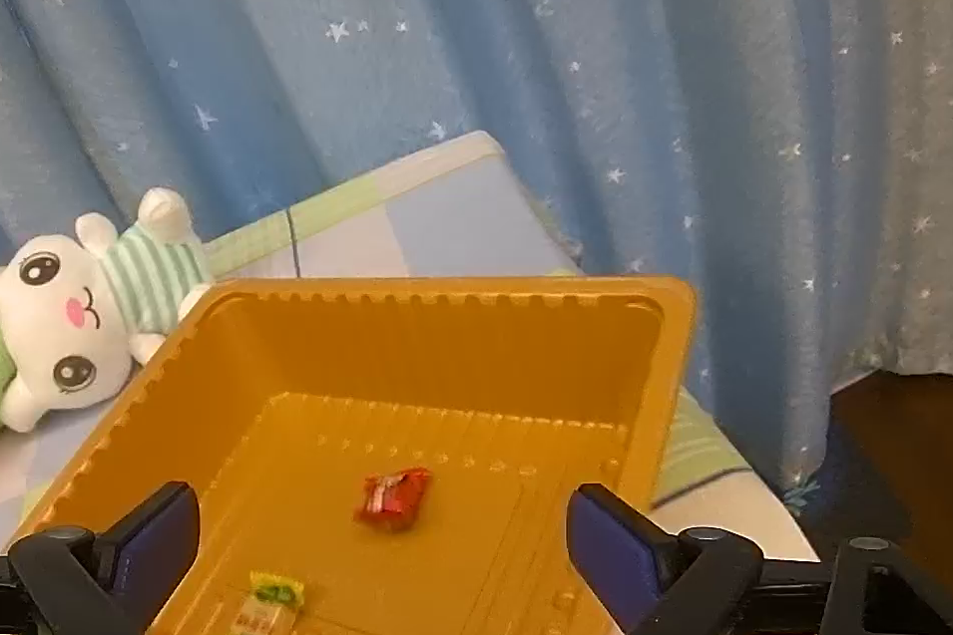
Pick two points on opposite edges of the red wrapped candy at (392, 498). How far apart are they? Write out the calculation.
Real size ≈ 2.8 cm
Opposite edges: (382, 530), (401, 470)
Size in the image = √((401 − 382)² + (530 − 470)²) = 63 px
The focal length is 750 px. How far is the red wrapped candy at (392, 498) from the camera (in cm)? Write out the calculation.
Distance from the camera = focal length × real size ÷ size in the image = 750 × 2.8 ÷ 63 = 33.3 cm
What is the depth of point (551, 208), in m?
0.806
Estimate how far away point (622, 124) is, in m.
0.754
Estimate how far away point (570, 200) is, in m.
0.811
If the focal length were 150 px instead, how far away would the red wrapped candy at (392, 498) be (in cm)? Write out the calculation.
Distance from the camera = focal length × real size ÷ size in the image = 150 × 2.8 ÷ 63 = 6.7 cm
